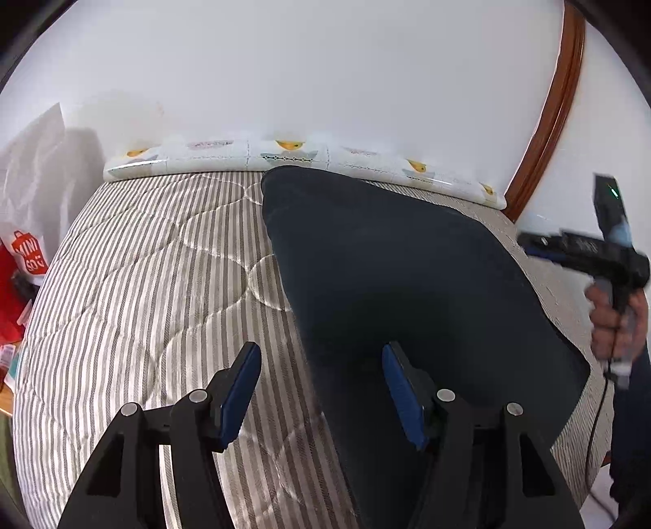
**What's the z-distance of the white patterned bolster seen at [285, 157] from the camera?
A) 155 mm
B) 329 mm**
B) 329 mm

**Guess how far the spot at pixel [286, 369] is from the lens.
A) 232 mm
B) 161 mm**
B) 161 mm

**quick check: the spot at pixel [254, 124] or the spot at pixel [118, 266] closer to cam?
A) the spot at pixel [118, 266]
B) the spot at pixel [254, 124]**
A) the spot at pixel [118, 266]

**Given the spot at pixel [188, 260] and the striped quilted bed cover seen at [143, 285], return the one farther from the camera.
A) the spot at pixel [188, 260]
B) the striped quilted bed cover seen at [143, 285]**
A) the spot at pixel [188, 260]

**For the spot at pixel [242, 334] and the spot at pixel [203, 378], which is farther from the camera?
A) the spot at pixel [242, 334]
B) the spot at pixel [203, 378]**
A) the spot at pixel [242, 334]

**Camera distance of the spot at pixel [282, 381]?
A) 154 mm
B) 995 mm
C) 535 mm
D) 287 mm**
A) 154 mm

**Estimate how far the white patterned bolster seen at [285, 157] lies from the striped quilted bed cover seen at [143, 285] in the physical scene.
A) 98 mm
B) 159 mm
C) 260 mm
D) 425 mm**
C) 260 mm

